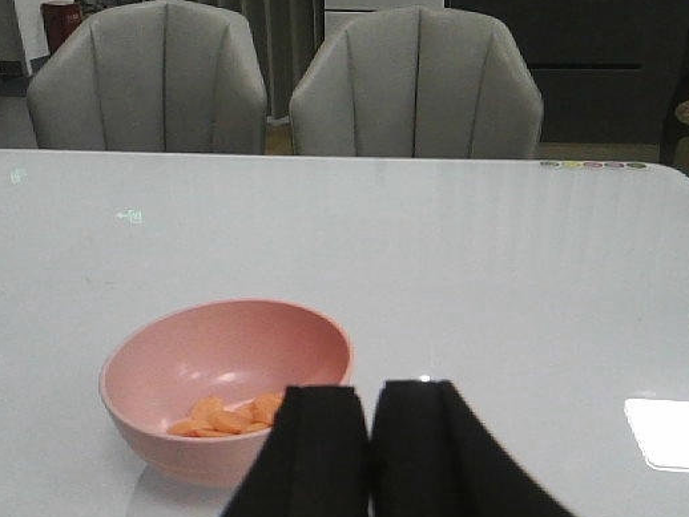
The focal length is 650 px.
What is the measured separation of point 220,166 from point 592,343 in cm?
55.1

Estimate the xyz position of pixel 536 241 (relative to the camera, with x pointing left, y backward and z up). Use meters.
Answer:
(-0.190, -0.644, 0.017)

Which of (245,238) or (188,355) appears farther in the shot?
(245,238)

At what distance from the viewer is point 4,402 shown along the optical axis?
42.2 cm

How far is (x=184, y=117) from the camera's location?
4.520 feet

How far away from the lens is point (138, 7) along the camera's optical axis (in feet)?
4.474

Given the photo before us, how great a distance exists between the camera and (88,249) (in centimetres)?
63.5

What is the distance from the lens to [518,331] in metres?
0.495

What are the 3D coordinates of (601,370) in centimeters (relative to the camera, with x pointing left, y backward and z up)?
(-17.7, -45.0, -7.7)

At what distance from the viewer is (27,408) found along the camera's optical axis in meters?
0.417

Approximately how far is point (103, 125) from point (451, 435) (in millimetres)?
1410

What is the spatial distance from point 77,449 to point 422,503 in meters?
0.347

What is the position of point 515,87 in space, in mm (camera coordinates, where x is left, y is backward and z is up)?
(-308, -1179, 309)

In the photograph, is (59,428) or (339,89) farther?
(339,89)

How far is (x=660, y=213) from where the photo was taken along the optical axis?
710 millimetres

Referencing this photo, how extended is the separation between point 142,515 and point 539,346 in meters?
0.289

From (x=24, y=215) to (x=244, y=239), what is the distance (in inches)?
9.96

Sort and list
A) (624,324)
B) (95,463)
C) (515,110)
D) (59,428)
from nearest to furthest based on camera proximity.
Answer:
(95,463) < (59,428) < (624,324) < (515,110)

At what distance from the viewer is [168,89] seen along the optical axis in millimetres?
1382

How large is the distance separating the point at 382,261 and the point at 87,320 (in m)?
0.257

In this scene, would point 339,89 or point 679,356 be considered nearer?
point 679,356

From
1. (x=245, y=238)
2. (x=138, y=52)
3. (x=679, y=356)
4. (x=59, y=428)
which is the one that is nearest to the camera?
(x=59, y=428)

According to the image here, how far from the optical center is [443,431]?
0.328 ft
